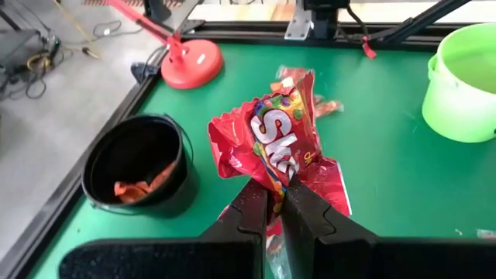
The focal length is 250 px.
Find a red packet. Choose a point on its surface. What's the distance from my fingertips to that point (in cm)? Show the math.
Where the fingertips would meet: pixel (273, 186), depth: about 11.0 cm
Red packet: pixel (264, 136), depth: about 9.5 cm
Forward = object depth - fingertip depth = 9.5 - 11.0 = -1.5 cm
Right of the fingertips: about -0.5 cm
Down from the fingertips: about -2.1 cm
Distance = sqrt(forward^2 + right^2 + down^2) = sqrt((-1.5)^2 + (-0.5)^2 + (-2.1)^2) = 2.6 cm
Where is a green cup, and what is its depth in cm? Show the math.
Position in the image: (459, 107)
Edge pixels: (459, 29), (459, 140)
Apparent span = 140 - 29 = 111 px
Real span: about 16.1 cm
Distance = focal length * real span / apparent span = 250 * 16.1 / 111 = 36.3 cm
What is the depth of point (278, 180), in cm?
9.4
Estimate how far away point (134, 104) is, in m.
0.554
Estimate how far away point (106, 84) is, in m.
2.077
